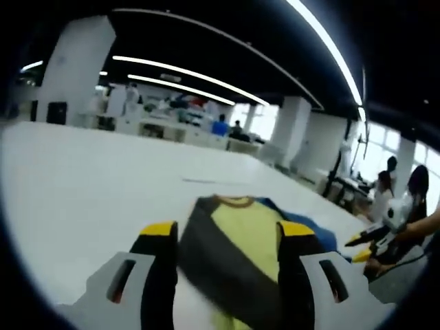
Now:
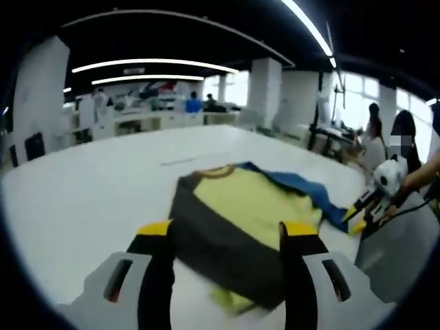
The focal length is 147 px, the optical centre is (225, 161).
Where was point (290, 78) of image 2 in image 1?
[317, 121]
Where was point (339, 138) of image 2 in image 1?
[354, 189]
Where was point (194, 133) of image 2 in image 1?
[217, 156]
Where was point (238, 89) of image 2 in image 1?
[265, 121]
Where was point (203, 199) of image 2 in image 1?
[219, 225]
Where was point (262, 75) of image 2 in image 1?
[291, 112]
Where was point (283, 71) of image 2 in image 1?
[312, 112]
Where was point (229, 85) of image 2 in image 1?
[257, 116]
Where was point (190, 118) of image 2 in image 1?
[215, 140]
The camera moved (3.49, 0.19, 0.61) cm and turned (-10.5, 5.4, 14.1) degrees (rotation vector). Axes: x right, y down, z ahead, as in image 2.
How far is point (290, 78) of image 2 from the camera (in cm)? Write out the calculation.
Same point in image 1: (317, 121)
Lens distortion: too large to triangulate
Estimated depth ≈ 414.4 cm
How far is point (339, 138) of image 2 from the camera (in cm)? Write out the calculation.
Same point in image 1: (354, 189)
Lens distortion: too large to triangulate
Estimated depth ≈ 65.6 cm
